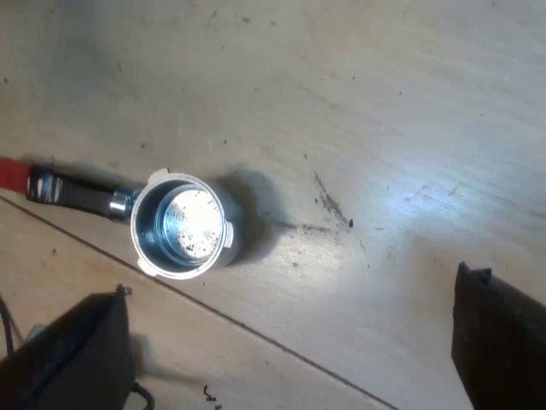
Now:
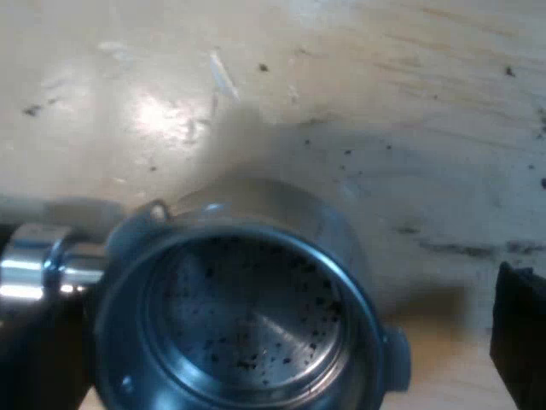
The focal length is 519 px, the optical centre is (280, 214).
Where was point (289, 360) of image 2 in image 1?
[205, 249]
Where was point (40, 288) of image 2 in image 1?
[124, 204]
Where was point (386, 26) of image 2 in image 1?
[267, 132]
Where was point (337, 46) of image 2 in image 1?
[250, 137]
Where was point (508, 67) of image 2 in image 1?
[305, 153]
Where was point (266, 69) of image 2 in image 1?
[226, 142]
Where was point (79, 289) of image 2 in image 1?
[138, 209]
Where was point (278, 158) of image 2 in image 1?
[225, 176]
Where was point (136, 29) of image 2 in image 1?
[186, 122]
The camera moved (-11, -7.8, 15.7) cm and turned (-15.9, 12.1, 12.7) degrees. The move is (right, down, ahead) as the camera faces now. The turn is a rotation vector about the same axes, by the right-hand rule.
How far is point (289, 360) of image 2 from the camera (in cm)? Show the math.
Same point in image 1: (205, 249)
Lens distortion: small
With the camera's turn undone = (205, 249) rotated by (15.9, -12.1, -12.7) degrees = (80, 132)
Disparity in y = 132 − 360 = -228 px
Pixels from centre = 132 − 214 = -82 px
Depth = (focal length × move down − pixels from centre × move ahead) ÷ disparity = (519 × (-7.8) − (-82) × 15.7) ÷ (-228) = (-4048.2 − (-1287.4)) ÷ (-228) = -2760.8 ÷ (-228) = 12.1 cm
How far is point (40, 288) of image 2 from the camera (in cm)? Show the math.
Same point in image 1: (124, 204)
Lens distortion: small
With the camera's turn undone = (124, 204) rotated by (15.9, -12.1, -12.7) degrees = (-29, 101)
Disparity in y = 101 − 288 = -187 px
Pixels from centre = 101 − 214 = -113 px
Depth = (focal length × move down − pixels from centre × move ahead) ÷ disparity = (519 × (-7.8) − (-113) × 15.7) ÷ (-187) = (-4048.2 − (-1774.1)) ÷ (-187) = -2274.1 ÷ (-187) = 12.2 cm
